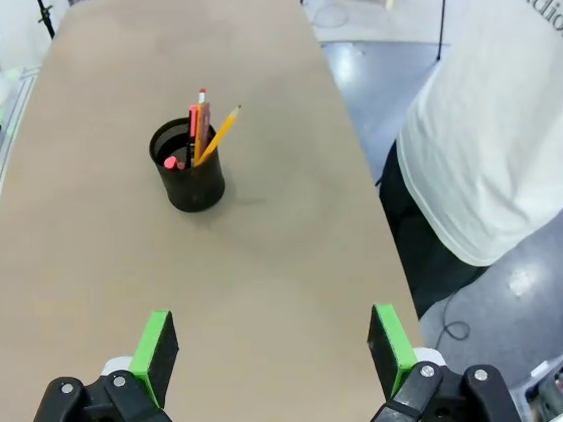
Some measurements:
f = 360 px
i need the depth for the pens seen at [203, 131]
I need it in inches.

17.0

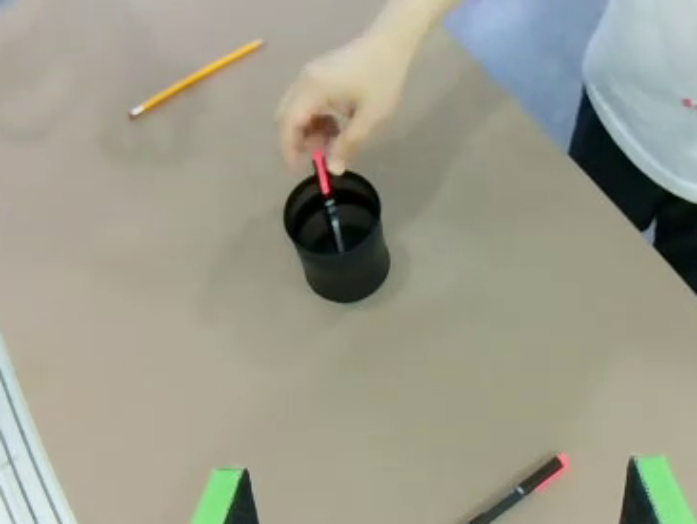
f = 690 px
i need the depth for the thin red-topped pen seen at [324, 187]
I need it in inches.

22.5

